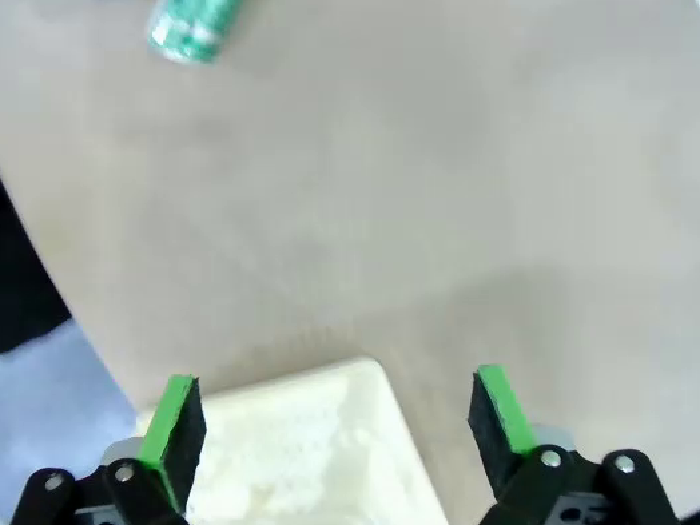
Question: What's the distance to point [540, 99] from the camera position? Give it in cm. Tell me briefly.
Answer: Point [540, 99] is at a depth of 30.2 cm.

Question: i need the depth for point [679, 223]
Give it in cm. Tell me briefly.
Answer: Point [679, 223] appears at a camera distance of 31.8 cm.

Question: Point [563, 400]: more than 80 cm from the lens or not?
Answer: no

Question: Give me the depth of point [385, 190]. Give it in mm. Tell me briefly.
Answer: The estimated depth of point [385, 190] from the camera is 337 mm.

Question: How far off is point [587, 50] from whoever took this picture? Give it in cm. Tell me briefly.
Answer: The z-distance from the camera to point [587, 50] is 28.5 cm.

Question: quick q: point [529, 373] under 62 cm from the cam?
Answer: yes

